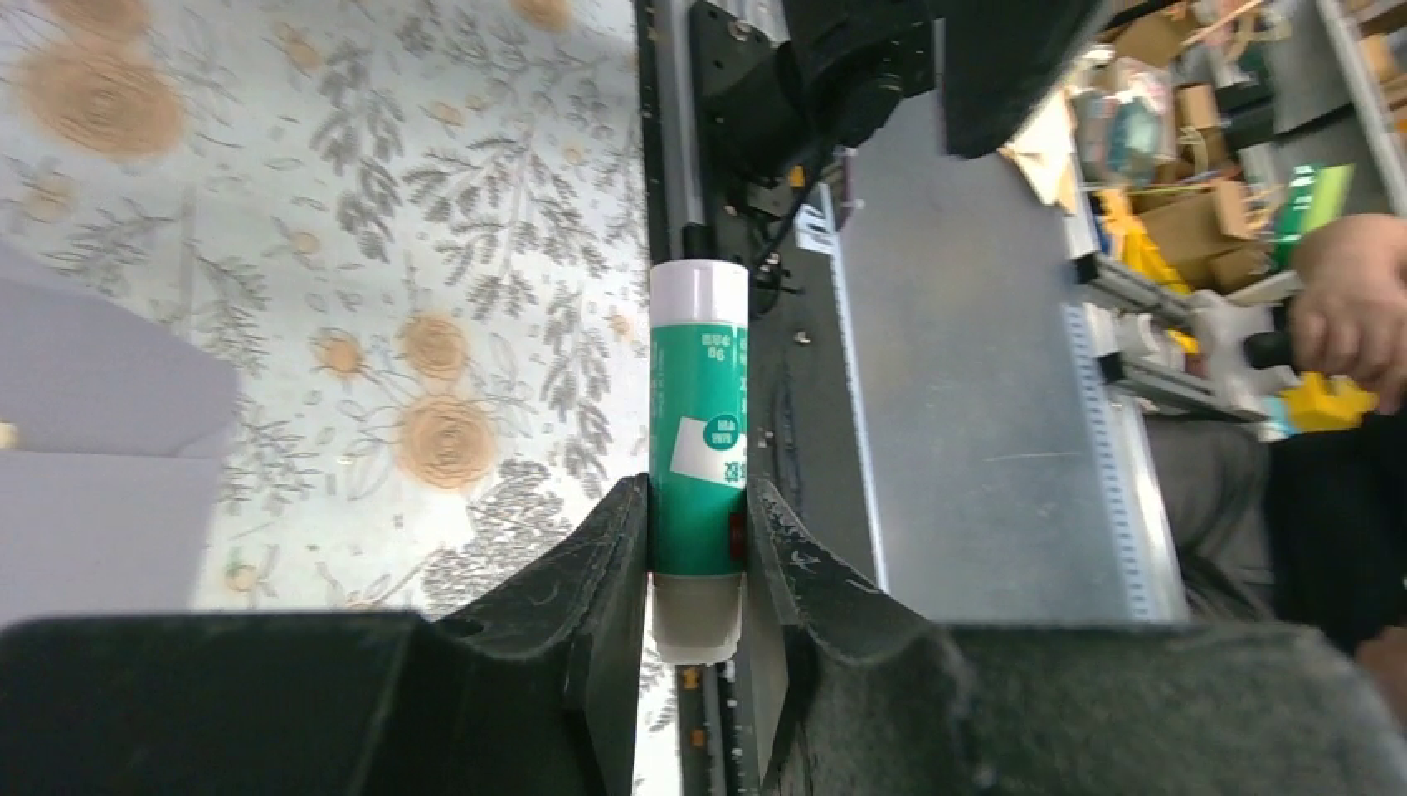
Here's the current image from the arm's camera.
Not the length, the width: how wide is the green glue stick in cm? 1.8
What is the longest dimension of the green glue stick in cm? 7.6
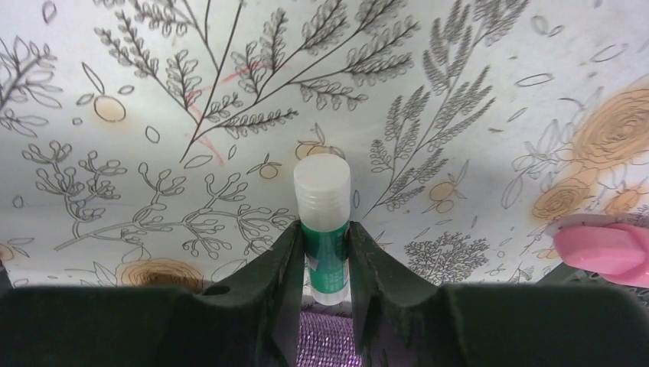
Not the length, the width: how wide is the white-capped glue stick in cm? 1.7
